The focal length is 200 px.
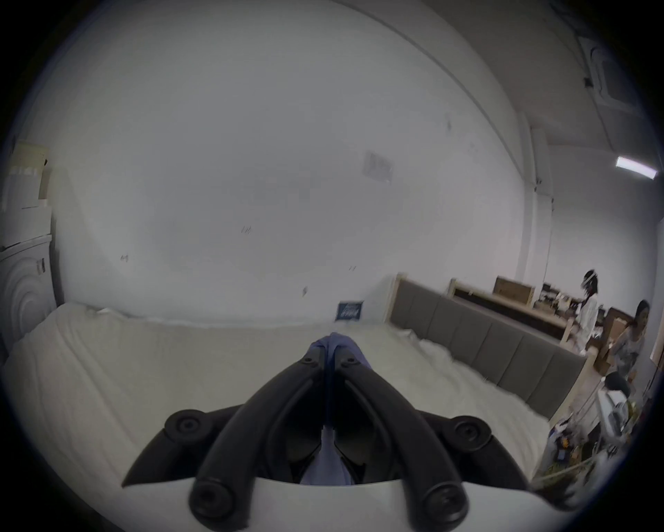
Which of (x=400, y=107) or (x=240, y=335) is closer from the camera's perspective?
(x=240, y=335)

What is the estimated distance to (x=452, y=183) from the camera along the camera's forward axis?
1.400 m

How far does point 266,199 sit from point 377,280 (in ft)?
2.692

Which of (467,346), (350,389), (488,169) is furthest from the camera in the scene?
(488,169)

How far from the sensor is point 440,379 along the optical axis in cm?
62.3

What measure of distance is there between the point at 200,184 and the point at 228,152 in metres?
0.194

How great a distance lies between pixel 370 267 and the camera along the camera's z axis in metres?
1.190

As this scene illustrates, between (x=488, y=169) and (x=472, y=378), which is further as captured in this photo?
(x=488, y=169)

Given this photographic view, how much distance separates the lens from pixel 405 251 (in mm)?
1294

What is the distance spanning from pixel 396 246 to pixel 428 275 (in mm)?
467

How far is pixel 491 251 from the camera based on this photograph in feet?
6.678

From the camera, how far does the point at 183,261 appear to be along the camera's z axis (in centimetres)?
73.7

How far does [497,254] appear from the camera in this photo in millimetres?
2166

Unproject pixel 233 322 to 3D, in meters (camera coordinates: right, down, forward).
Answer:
(-0.487, 0.273, 0.861)

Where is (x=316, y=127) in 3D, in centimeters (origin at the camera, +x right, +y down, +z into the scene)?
(-8.4, -73.7, 86.7)

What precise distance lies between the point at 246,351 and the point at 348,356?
2.326 feet

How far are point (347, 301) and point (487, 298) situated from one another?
4.077 feet

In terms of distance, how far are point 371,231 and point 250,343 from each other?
0.878 metres

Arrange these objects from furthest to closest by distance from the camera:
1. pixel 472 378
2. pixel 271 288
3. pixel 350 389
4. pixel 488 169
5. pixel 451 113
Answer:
1. pixel 488 169
2. pixel 451 113
3. pixel 271 288
4. pixel 472 378
5. pixel 350 389

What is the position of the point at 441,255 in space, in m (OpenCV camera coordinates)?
(0.918, -0.092, 1.494)

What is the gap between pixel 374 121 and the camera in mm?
991

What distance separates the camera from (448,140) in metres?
1.300

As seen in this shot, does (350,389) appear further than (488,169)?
No
